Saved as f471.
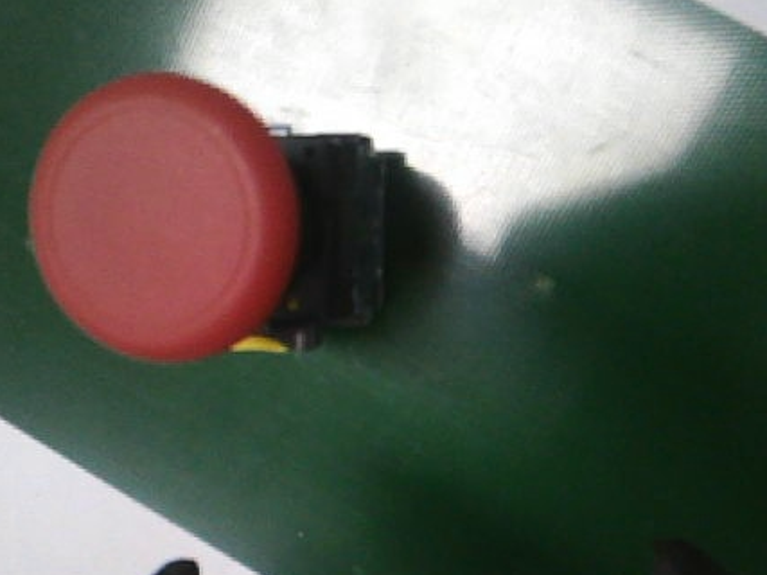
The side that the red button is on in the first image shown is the left.
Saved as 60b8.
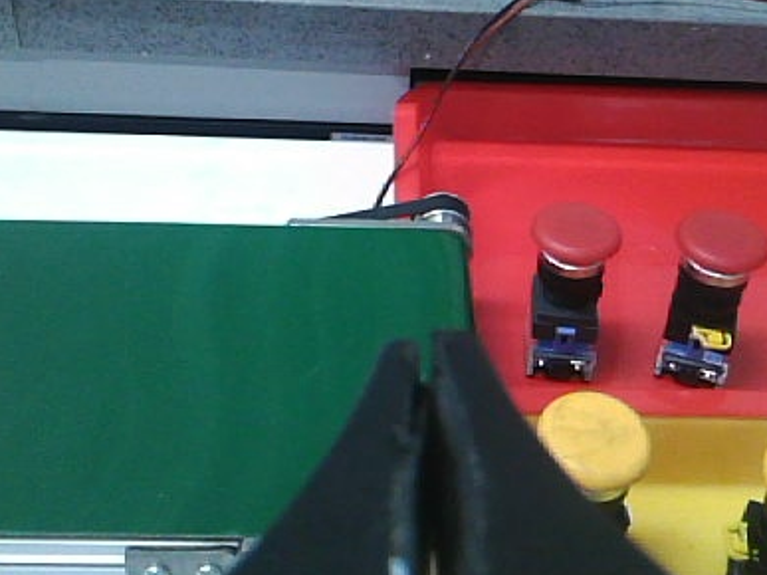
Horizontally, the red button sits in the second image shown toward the right.
